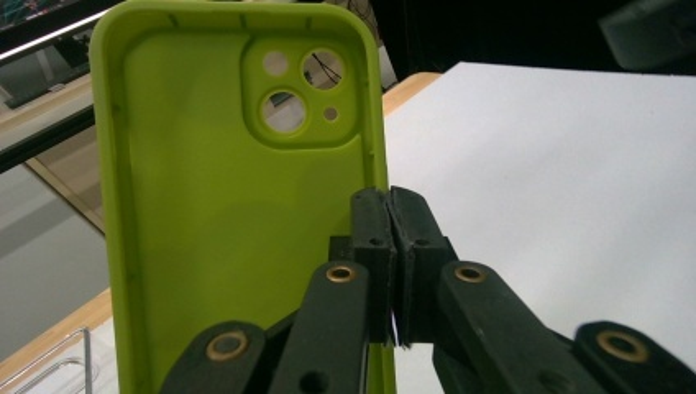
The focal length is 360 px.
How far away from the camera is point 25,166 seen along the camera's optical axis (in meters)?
1.08

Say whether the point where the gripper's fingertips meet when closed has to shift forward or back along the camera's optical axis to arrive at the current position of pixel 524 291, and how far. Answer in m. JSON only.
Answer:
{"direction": "forward", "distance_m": 0.137}

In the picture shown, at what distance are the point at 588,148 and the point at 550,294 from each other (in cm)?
17.0

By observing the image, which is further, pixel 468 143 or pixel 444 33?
pixel 444 33

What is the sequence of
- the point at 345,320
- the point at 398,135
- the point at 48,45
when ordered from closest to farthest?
the point at 345,320
the point at 398,135
the point at 48,45

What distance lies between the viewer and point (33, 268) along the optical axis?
3.852 ft

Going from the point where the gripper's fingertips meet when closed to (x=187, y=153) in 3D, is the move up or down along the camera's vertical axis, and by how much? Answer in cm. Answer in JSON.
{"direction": "up", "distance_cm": 2.0}

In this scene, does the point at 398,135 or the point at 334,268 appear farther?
the point at 398,135

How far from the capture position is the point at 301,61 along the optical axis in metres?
0.11

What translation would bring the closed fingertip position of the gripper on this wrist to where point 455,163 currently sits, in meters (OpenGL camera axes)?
(0.106, 0.043, -0.273)

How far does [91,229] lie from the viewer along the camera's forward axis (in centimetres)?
124.0

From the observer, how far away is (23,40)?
127.8 centimetres

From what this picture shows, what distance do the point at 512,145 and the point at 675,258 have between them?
17.8 cm

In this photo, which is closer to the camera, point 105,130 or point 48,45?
point 105,130

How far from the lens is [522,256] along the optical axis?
272 millimetres

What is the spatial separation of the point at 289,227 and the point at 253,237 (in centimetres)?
1.1

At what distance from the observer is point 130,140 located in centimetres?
9.7

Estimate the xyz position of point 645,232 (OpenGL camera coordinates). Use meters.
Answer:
(0.213, -0.026, -0.253)

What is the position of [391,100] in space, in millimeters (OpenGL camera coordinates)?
(72, 161, -601)

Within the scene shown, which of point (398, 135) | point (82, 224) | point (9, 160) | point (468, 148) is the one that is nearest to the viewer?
point (468, 148)

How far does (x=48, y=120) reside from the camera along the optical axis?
107.0cm

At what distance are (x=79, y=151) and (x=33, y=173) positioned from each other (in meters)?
0.14

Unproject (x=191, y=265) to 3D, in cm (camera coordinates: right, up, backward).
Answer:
(-4.4, -1.9, -10.0)

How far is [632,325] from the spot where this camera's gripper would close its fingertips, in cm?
20.1

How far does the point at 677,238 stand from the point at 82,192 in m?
1.51

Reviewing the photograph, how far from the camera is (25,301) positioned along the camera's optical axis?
1193 millimetres

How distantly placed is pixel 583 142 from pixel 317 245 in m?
0.34
